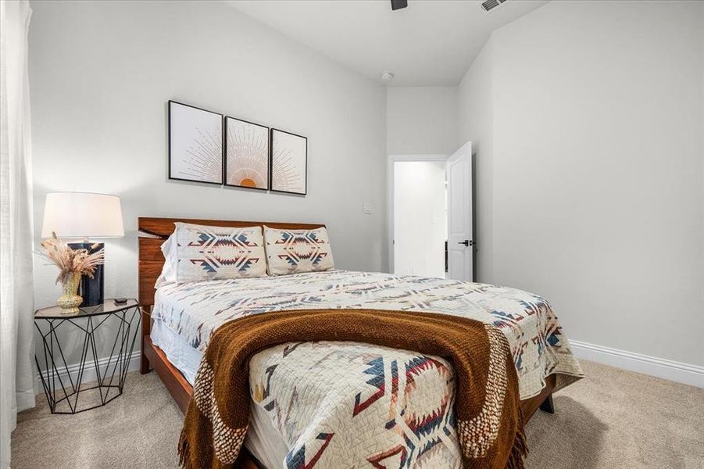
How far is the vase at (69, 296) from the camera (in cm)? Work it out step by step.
Edges: (70, 274), (70, 314)
Actual size ≈ 22.9 cm
Apparent size = 314 − 274 = 40 px
Focal length ≈ 320 px
Depth = focal length × actual size / apparent size = 320 × 22.9 / 40 = 183.2 cm
